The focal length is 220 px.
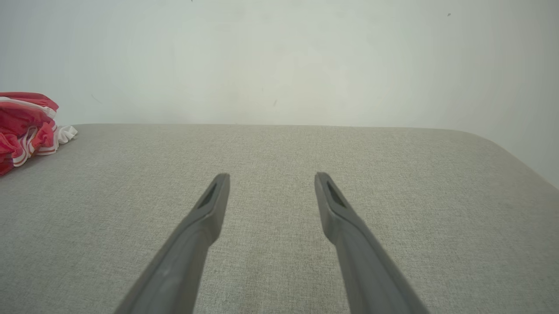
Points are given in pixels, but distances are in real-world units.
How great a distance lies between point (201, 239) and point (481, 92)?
67.1 cm

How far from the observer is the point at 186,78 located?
560 mm

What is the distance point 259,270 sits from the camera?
18.3 centimetres

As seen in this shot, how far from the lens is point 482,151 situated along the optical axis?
0.341 m

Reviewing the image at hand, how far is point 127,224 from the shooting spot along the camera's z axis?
0.224 m

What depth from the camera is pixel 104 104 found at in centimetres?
63.5

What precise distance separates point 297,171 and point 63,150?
0.421 m

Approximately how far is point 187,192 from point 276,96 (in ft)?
1.265

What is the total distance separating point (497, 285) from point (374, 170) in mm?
161

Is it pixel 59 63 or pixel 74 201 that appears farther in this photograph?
pixel 59 63

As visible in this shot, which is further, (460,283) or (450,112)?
(450,112)

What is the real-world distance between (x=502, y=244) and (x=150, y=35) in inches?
29.18

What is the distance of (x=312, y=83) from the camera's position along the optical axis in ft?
1.720

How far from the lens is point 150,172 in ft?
0.954

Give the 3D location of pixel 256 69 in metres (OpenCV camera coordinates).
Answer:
(-0.060, -0.257, 0.526)

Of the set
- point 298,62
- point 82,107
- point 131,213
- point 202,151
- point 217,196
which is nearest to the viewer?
point 217,196

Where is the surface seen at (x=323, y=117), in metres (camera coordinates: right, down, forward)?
(0.113, -0.150, 0.565)

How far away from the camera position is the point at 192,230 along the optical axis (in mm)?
75

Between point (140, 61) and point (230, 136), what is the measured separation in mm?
397

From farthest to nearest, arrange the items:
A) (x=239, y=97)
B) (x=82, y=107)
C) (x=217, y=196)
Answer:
(x=82, y=107), (x=239, y=97), (x=217, y=196)

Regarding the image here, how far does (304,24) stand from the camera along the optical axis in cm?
46.2

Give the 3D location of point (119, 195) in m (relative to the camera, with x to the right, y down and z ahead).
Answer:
(-0.198, 0.026, 0.258)

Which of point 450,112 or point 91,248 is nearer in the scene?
point 91,248
